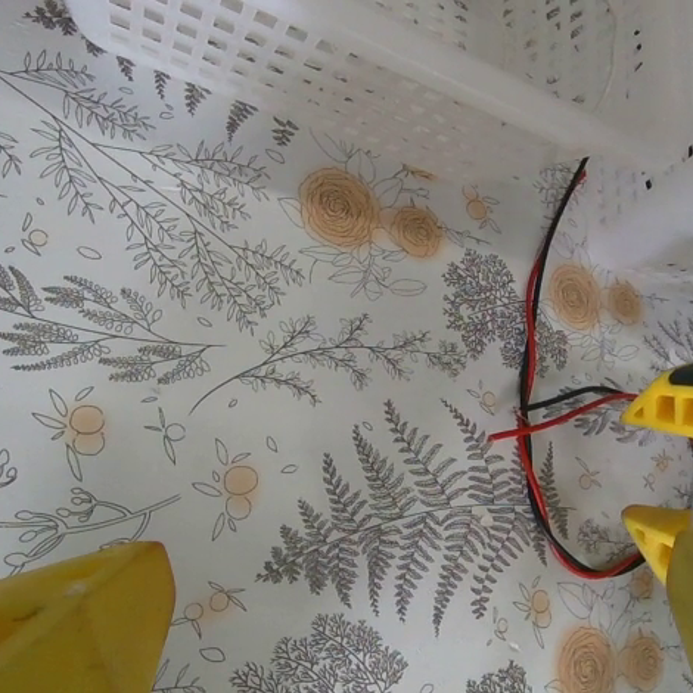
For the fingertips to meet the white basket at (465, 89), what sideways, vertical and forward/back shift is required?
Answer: The three-part move needed to put the fingertips on the white basket at (465, 89) is 1.5 centimetres right, 6.9 centimetres up and 12.3 centimetres forward.
